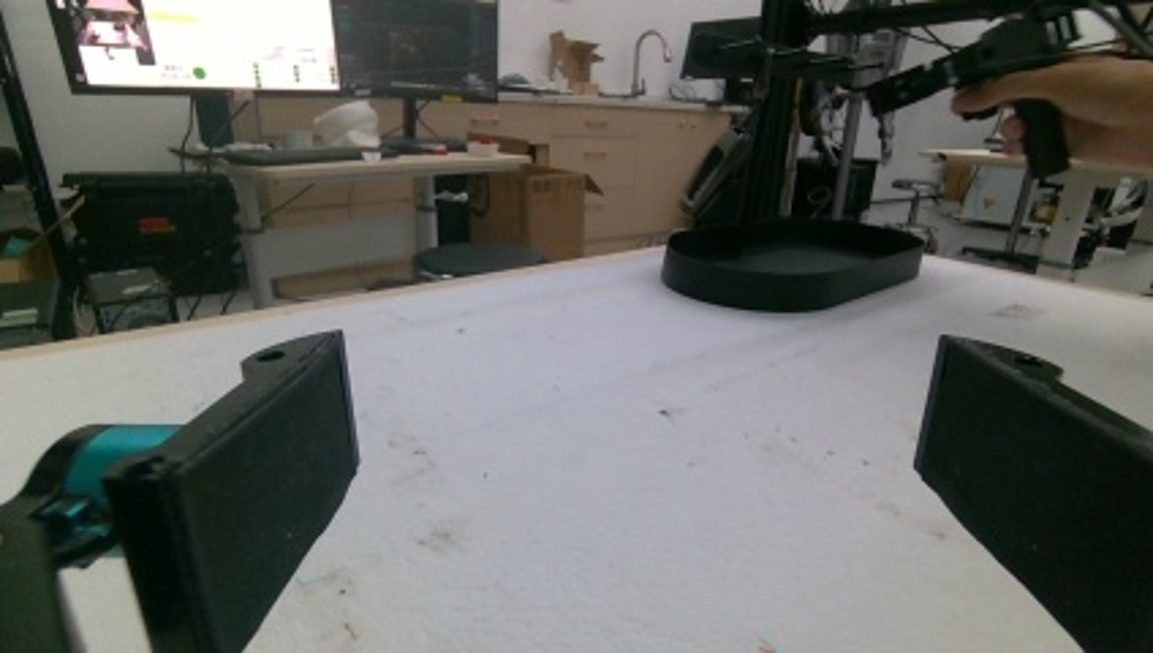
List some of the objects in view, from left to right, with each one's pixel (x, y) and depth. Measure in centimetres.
- cardboard box: [25, 254], 189.4 cm
- black storage box: [31, 311], 123.1 cm
- computer monitor: [140, 47], 132.6 cm
- black storage box: [183, 227], 229.2 cm
- white desk: [256, 243], 167.2 cm
- computer keyboard: [322, 153], 145.5 cm
- computer monitor: [425, 50], 184.7 cm
- black stool: [460, 259], 135.4 cm
- cardboard box: [539, 208], 234.5 cm
- wooden drawer cabinet: [566, 121], 280.9 cm
- white desk: [572, 455], 24.9 cm
- cardboard box: [575, 61], 316.1 cm
- black oval tray: [781, 265], 57.1 cm
- white desk: [1056, 259], 174.7 cm

